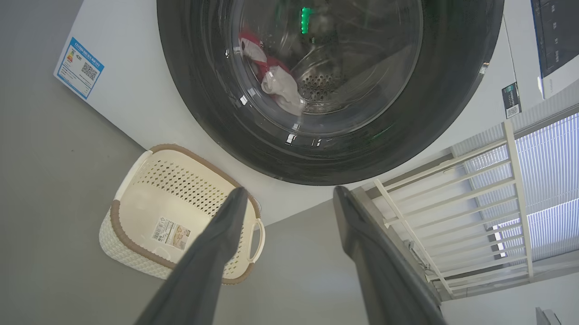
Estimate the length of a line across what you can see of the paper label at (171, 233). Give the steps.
Physical span ≈ 5.2 cm
Edges: (167, 244), (175, 223)
Apparent span = √((175 - 167)² + (244 - 223)²) = 22 px
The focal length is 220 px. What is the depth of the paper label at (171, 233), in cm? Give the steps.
Distance from the camera = focal length × physical span / apparent span = 220 × 5.2 / 22 = 52.0 cm
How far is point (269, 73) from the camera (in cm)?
46.1
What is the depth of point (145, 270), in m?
0.400
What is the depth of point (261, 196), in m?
0.592
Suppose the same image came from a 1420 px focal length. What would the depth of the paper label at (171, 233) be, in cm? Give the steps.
Distance from the camera = focal length × physical span / apparent span = 1420 × 5.2 / 22 = 335.6 cm
